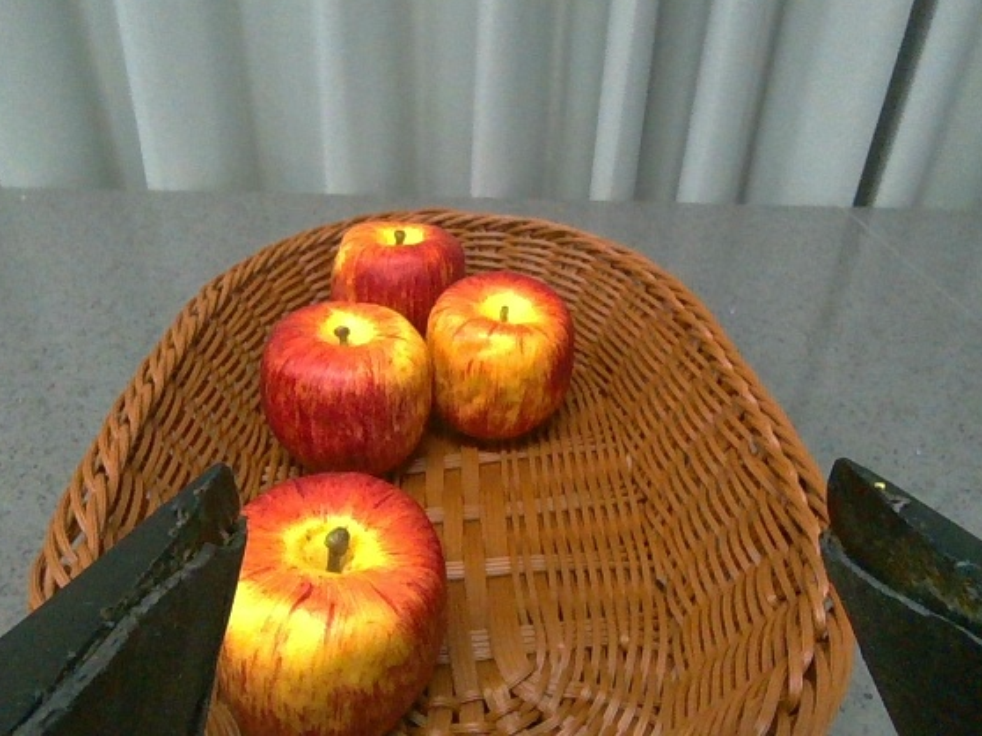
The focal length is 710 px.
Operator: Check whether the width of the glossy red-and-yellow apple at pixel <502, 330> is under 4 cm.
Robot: no
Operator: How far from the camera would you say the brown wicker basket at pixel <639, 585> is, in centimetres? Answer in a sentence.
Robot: The z-distance from the camera to the brown wicker basket at pixel <639, 585> is 25.2 cm.
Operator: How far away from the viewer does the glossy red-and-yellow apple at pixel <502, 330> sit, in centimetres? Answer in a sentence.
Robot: From where the picture was taken, the glossy red-and-yellow apple at pixel <502, 330> is about 29.2 cm away.
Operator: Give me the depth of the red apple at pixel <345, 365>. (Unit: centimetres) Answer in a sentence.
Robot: The red apple at pixel <345, 365> appears at a camera distance of 26.5 cm.
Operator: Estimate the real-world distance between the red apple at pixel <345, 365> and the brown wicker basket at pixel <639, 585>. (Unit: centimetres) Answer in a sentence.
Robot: From the red apple at pixel <345, 365> to the brown wicker basket at pixel <639, 585> it is 13.4 cm.
